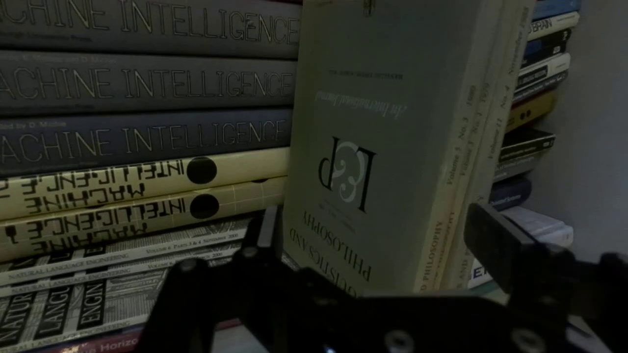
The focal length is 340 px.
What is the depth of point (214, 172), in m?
0.276
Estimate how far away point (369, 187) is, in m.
0.200
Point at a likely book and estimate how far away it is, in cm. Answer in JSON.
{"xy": [49, 233], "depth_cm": 23.4}
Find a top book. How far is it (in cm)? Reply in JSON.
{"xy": [243, 28], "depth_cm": 25.0}
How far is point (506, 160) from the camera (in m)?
0.456
